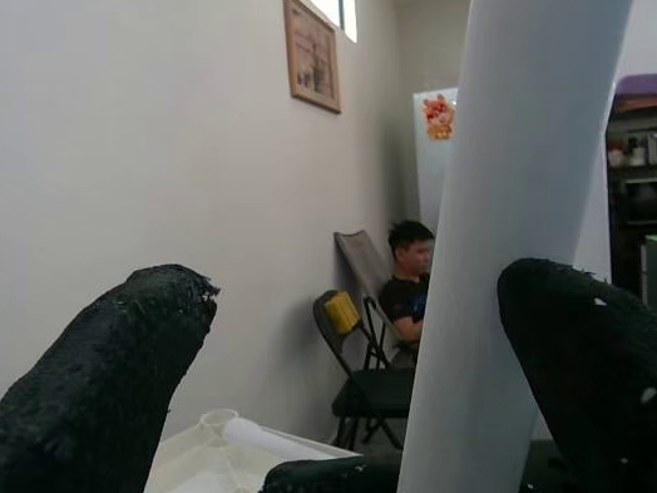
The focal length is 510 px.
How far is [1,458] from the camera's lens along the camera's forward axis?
0.060m

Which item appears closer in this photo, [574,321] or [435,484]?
[574,321]

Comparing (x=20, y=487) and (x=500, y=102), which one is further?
(x=500, y=102)

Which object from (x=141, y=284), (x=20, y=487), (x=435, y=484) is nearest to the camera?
(x=20, y=487)

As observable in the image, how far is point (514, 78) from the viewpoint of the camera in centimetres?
9.7

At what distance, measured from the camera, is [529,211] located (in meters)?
0.101

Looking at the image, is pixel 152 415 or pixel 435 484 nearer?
pixel 152 415

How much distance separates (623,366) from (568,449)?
19 millimetres

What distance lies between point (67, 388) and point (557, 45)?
9.8cm

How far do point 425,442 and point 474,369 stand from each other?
0.071ft

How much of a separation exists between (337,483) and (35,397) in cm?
10.9

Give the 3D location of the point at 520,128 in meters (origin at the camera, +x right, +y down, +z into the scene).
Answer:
(0.037, -0.023, 0.098)

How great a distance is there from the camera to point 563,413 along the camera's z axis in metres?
0.081

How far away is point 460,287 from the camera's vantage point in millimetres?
108

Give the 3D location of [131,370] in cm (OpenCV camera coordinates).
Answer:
(-2.8, 1.7, 7.1)

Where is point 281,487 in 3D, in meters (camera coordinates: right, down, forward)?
(-0.014, 0.069, 0.148)

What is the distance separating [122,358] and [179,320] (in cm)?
1.6

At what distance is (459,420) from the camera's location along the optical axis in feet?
0.362

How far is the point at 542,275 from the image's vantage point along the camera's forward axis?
9.0 centimetres

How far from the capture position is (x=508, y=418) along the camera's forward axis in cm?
10.9

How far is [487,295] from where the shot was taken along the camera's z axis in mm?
105

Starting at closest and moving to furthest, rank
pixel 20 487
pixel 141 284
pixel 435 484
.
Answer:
1. pixel 20 487
2. pixel 141 284
3. pixel 435 484

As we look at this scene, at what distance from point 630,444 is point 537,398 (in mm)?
26
